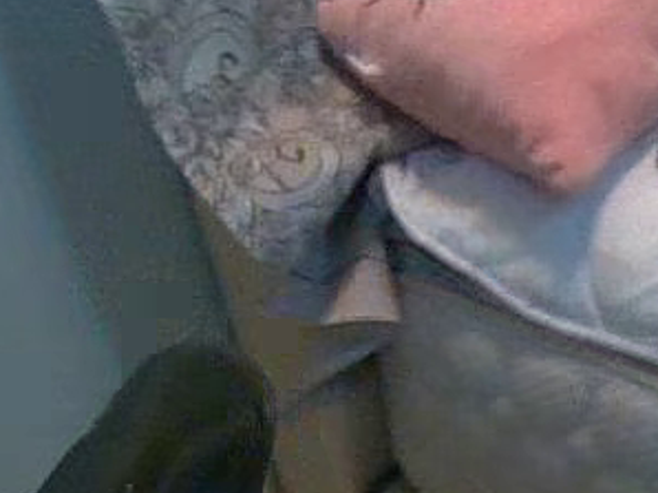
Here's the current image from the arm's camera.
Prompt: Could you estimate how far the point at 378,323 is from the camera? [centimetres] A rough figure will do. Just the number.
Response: 71

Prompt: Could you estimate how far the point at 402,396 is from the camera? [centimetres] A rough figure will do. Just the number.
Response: 76

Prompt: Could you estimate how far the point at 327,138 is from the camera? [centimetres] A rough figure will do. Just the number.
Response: 68

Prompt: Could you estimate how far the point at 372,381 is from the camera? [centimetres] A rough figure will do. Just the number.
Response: 79

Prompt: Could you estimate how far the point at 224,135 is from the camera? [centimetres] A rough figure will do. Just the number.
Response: 65

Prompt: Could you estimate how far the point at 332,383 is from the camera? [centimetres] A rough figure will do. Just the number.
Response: 78

